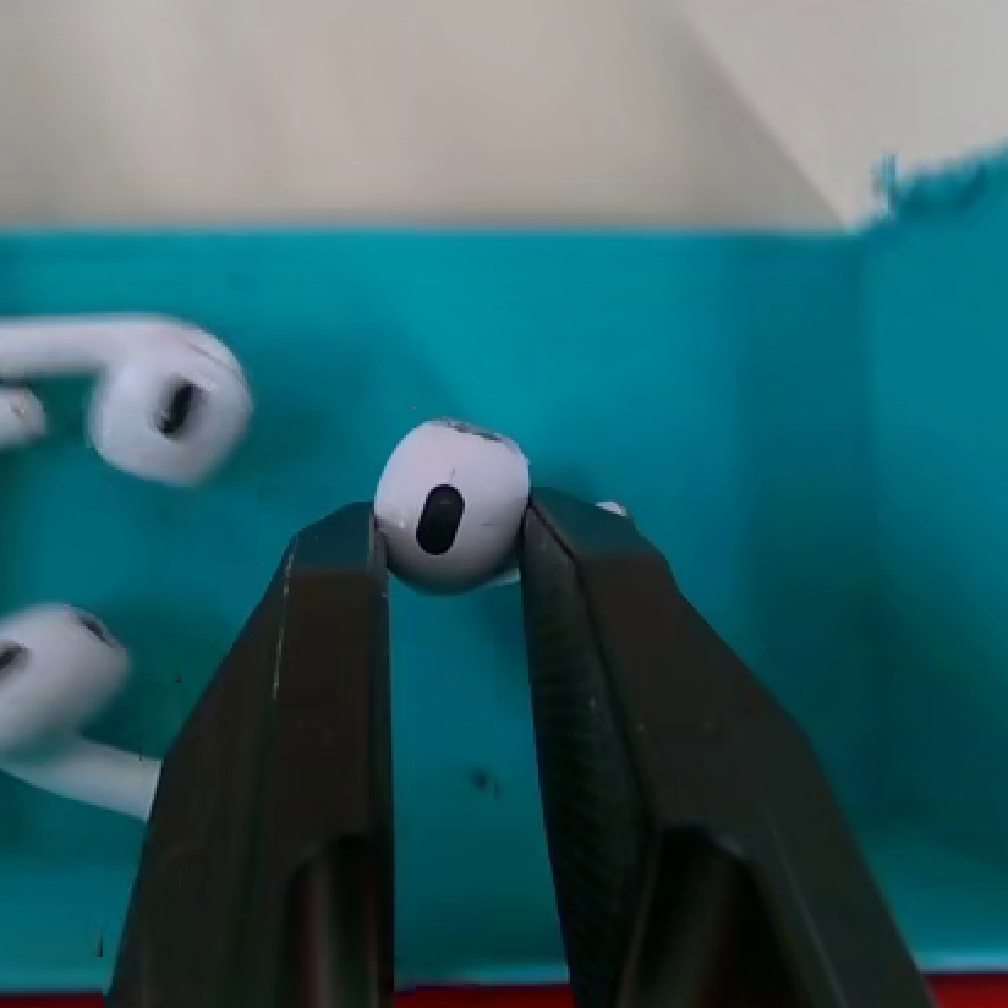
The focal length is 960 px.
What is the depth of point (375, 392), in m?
0.12
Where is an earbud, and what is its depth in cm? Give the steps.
Pixel: (28, 681)
Edges: (31, 783), (88, 614)
Size in the image = sqrt((88 - 31)^2 + (783 - 614)^2) = 178 px
Real size: about 2.0 cm
Distance from the camera = focal length * real size / size in the image = 960 * 2.0 / 178 = 10.8 cm
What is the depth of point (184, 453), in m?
0.11
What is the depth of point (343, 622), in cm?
7.0
